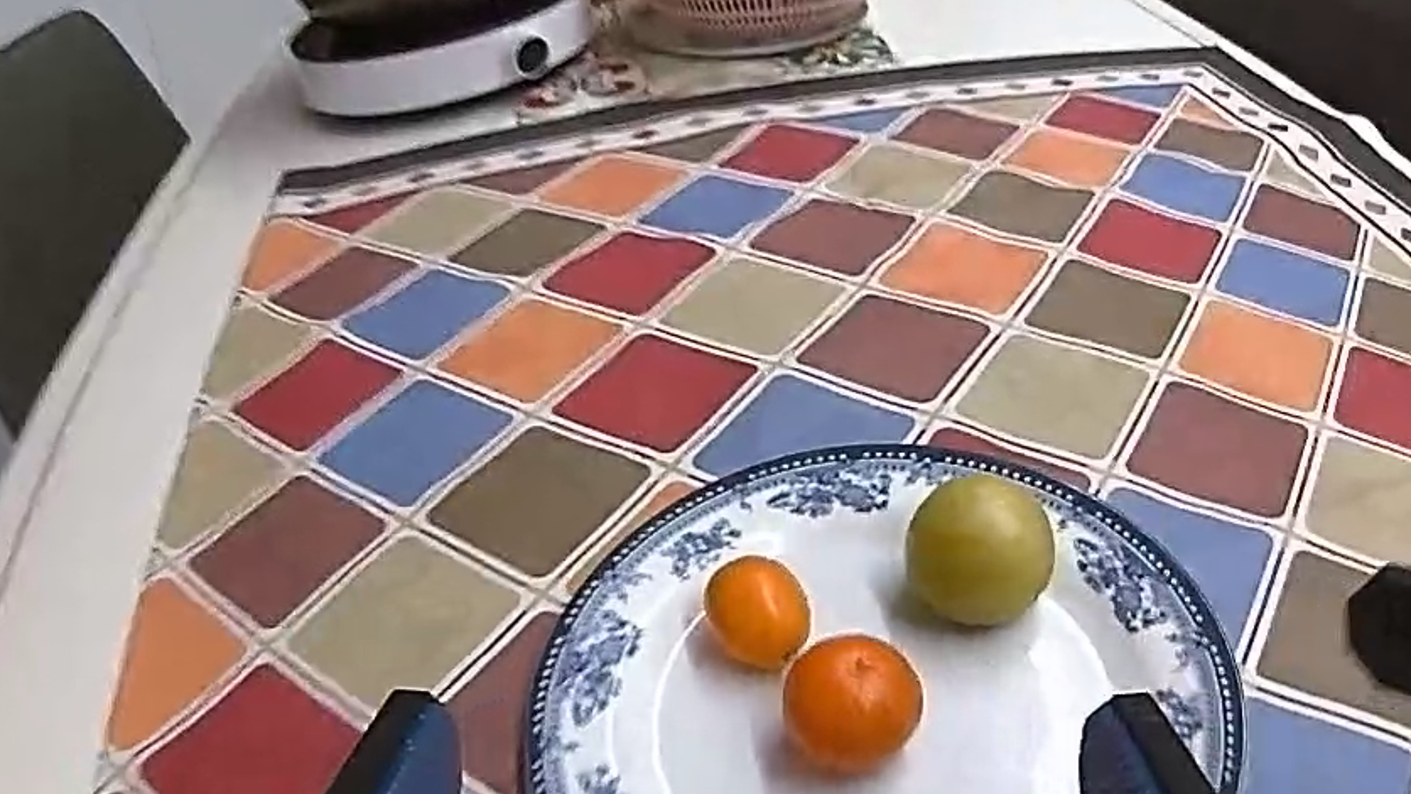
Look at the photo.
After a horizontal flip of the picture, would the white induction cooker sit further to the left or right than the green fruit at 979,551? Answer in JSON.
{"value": "right"}

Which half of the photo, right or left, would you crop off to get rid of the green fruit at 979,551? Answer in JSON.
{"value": "right"}

